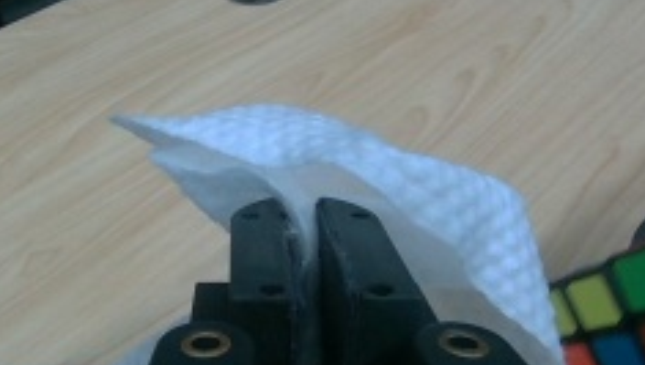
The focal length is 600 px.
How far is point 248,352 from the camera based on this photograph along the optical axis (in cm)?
6.8

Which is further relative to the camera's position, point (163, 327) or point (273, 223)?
point (163, 327)

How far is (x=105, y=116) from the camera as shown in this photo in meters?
0.34

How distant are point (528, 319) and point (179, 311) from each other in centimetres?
17.8

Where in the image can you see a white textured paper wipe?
(432, 193)

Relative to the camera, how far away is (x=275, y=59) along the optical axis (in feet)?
1.26

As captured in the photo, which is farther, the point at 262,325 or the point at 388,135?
the point at 388,135

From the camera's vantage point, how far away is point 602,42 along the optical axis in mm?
417

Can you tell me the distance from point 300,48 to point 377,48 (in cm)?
4.9

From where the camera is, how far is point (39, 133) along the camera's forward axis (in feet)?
1.07

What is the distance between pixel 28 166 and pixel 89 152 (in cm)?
3.3

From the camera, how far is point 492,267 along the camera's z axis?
11.1 centimetres

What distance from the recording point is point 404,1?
1.436 ft

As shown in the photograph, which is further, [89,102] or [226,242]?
[89,102]

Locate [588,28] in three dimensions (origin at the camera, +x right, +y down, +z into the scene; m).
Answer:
(0.172, -0.100, 0.426)

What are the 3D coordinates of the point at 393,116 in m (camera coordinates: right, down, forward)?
(0.039, -0.037, 0.353)

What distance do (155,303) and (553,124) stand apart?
242 millimetres

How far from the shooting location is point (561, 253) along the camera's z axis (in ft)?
0.97
